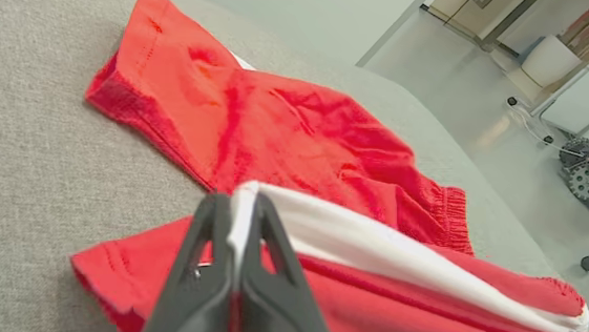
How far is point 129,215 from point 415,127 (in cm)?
47.4

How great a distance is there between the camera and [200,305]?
0.073 metres

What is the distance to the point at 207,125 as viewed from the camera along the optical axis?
0.279 metres

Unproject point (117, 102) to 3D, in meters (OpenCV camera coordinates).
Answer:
(-0.086, -0.031, 0.242)

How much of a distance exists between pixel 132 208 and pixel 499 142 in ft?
7.938

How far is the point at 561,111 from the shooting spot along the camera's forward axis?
2958 mm

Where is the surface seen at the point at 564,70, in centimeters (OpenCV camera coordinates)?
(172.2, -61.0, 358.9)

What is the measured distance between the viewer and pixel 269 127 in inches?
12.11

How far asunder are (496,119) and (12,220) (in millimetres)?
2735

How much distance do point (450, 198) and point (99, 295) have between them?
28.6cm

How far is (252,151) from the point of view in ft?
0.916

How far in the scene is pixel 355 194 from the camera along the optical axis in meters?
0.348

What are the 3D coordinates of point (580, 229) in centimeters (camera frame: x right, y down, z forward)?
(115.6, 26.3, 226.1)

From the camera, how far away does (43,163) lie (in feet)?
0.658

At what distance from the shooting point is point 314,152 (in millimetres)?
342

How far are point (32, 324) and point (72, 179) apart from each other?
2.63 inches

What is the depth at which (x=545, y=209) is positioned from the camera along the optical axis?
214.3 cm
